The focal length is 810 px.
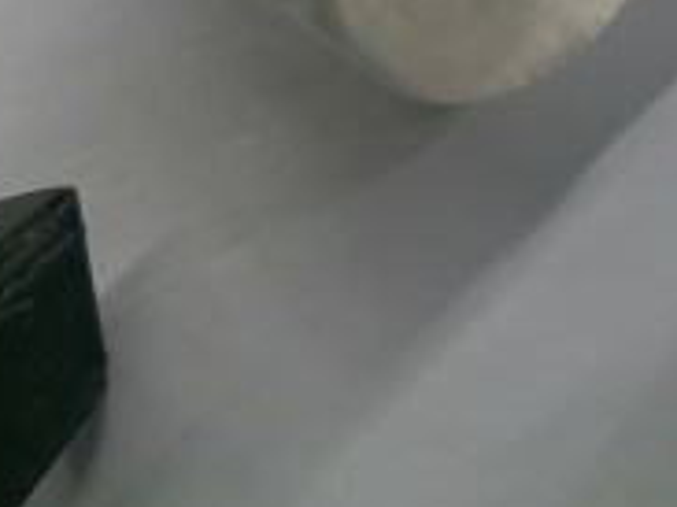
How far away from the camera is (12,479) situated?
0.08m

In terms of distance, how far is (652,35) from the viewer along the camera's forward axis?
112 millimetres

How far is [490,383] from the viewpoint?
9.6 cm

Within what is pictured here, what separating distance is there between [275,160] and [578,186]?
0.134 feet

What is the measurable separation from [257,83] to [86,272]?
0.135ft

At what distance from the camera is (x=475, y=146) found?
0.11 metres

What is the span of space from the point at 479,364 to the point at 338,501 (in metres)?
0.02

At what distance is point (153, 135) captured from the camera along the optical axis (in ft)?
0.37

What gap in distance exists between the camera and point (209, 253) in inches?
4.17

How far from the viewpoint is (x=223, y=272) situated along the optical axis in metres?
0.10

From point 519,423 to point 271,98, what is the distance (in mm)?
56

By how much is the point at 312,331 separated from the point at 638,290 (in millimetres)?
41

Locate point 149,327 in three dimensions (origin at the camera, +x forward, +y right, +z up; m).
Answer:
(0.103, -0.023, -0.009)

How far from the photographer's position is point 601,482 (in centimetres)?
9.1

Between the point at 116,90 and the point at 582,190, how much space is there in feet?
0.22

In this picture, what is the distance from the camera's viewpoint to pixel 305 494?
9.4 cm

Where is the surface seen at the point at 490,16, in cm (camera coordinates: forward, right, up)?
(8.4, 1.6, 2.5)

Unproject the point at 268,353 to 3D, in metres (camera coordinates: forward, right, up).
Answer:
(0.100, -0.008, -0.012)
